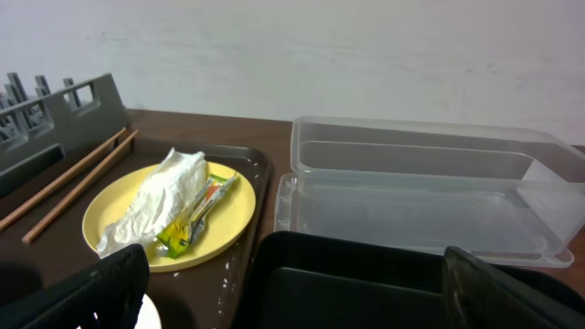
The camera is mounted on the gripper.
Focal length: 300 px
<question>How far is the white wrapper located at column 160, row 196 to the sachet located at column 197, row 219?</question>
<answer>about 0.054 m</answer>
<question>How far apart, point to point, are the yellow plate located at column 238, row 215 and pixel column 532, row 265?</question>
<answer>about 0.319 m</answer>
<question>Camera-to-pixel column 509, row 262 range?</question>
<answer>about 0.303 m</answer>
